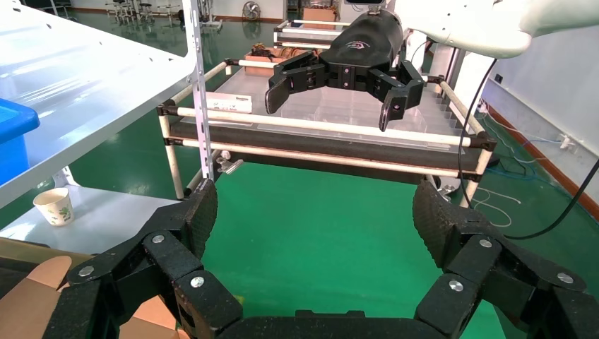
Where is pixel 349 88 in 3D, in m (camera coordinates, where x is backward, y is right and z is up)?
(-0.321, 0.051, 0.088)

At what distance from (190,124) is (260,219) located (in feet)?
1.887

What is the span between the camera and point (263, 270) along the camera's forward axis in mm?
561

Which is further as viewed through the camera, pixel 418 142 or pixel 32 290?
pixel 418 142

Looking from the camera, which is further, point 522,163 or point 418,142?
point 522,163

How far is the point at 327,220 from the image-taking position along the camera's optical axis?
2.232 feet

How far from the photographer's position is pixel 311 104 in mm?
1169

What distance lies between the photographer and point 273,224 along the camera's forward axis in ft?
2.161

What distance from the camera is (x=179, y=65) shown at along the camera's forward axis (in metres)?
0.590

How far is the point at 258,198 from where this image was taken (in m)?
0.724

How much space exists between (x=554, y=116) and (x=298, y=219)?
8.451 ft

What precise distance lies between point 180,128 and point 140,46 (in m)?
0.470

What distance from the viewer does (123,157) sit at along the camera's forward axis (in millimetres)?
2318

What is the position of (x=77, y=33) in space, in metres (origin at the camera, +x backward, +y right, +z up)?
(-0.624, -0.457, 0.287)

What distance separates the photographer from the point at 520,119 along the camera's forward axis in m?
2.644

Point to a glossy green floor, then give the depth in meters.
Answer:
(141, 151), 2.402 meters

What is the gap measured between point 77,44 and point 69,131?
359mm

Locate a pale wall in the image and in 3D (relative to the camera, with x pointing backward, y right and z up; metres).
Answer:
(557,78), at (-2.312, 1.955, 0.724)
